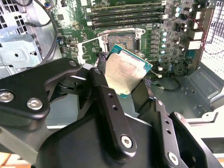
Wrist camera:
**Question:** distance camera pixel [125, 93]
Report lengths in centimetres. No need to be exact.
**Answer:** 16 centimeters

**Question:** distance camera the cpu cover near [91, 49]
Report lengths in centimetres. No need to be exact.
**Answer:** 32 centimeters

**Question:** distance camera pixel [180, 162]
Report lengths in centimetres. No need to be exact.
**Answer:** 7 centimeters

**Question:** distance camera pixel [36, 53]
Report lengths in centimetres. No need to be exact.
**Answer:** 25 centimeters

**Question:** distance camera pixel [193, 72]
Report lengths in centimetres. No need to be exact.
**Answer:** 32 centimeters

